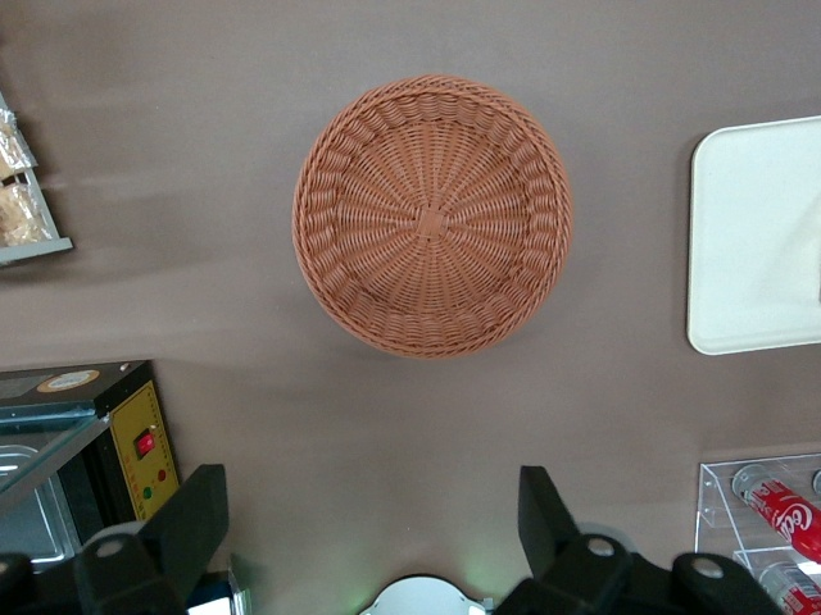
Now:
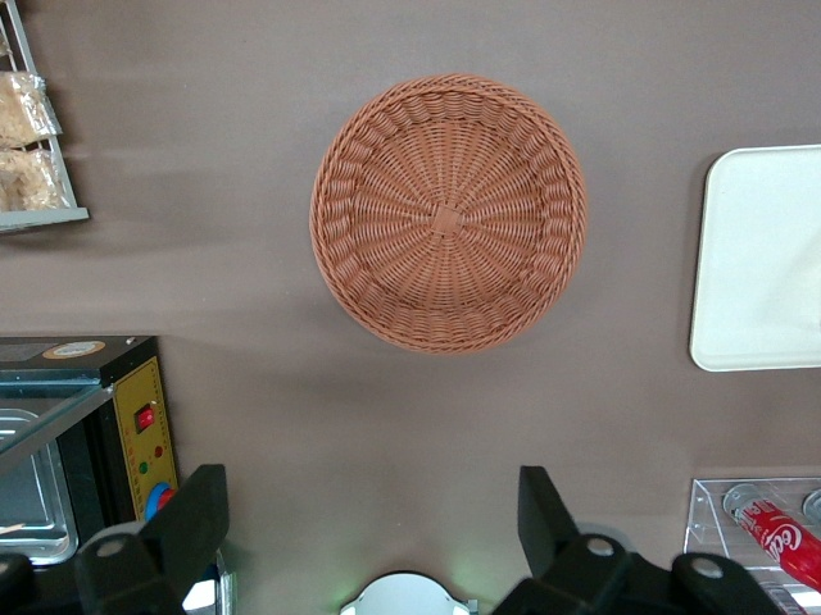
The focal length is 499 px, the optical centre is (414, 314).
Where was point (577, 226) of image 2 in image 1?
[563, 219]
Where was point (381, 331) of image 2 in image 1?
[373, 339]
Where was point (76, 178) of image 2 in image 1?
[56, 209]
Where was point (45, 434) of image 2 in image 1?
[46, 468]
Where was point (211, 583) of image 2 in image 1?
[224, 601]
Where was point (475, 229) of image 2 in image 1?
[460, 230]
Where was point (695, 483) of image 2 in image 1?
[703, 467]
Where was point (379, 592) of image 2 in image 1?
[393, 597]
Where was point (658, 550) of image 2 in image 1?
[668, 537]
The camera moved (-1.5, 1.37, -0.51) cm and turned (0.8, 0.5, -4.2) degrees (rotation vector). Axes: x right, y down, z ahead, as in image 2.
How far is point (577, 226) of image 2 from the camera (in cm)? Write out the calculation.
In image 1: (563, 219)
Lens distortion: small
With the camera's turn undone = (563, 219) rotated by (-0.8, -0.5, 4.2) degrees = (564, 237)
Shift in x = 564 − 577 = -13 px
Pixels from centre = 564 − 414 = 150 px
Depth = (focal length × move right − pixels from centre × move ahead) / shift = (499 × (-1.5) − 150 × (-0.51)) / (-13) = (-748.5 − (-76.5)) / (-13) = -672 / (-13) = 51.7 cm
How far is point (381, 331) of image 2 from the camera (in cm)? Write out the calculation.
In image 1: (373, 339)
Lens distortion: small
With the camera's turn undone = (373, 339) rotated by (-0.8, -0.5, 4.2) degrees = (367, 343)
Shift in x = 367 − 381 = -14 px
Pixels from centre = 367 − 414 = -47 px
Depth = (focal length × move right − pixels from centre × move ahead) / shift = (499 × (-1.5) − (-47) × (-0.51)) / (-14) = (-748.5 − 23.97) / (-14) = -772.47 / (-14) = 55.2 cm
